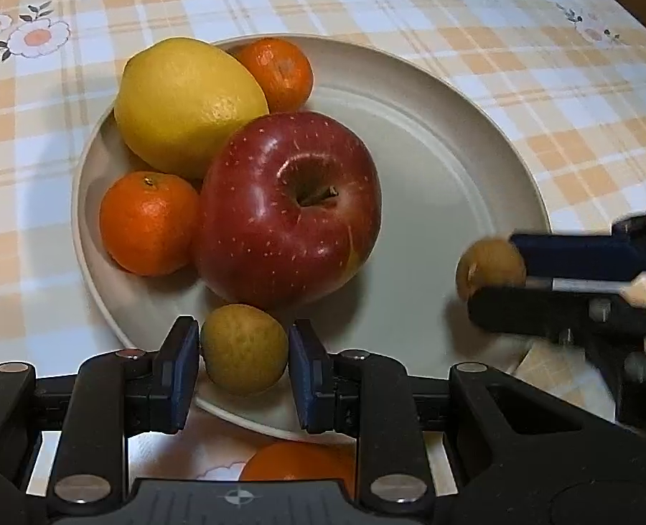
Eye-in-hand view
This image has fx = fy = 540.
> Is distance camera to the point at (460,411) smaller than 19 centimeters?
Yep
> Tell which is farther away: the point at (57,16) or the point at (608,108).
point at (608,108)
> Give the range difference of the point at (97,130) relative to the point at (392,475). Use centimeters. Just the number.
12.9
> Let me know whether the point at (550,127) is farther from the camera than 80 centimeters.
Nope
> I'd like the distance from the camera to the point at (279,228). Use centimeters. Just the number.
15.7
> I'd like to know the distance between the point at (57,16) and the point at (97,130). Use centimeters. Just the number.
14.3
